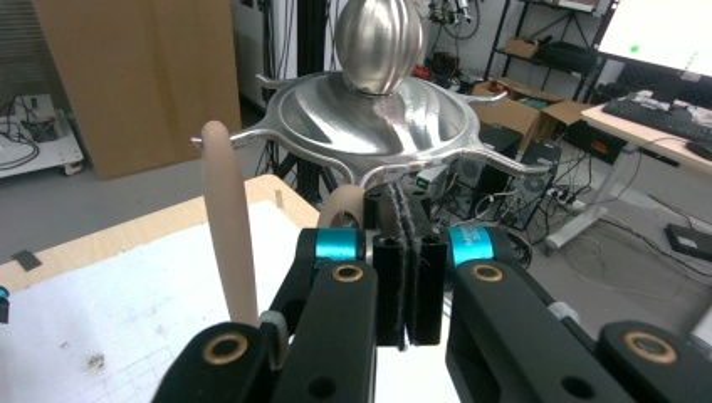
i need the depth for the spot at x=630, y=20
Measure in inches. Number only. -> 50.7
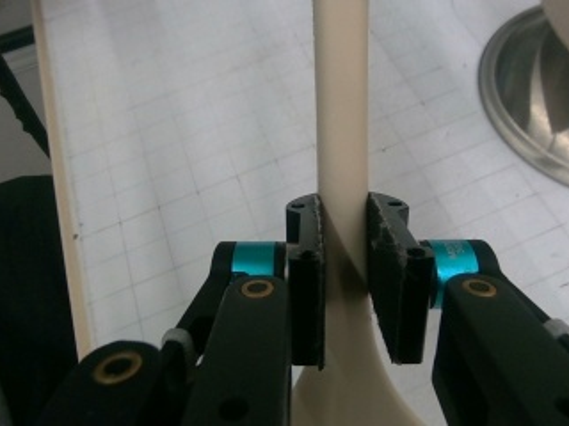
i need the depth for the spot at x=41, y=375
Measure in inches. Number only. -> 12.1
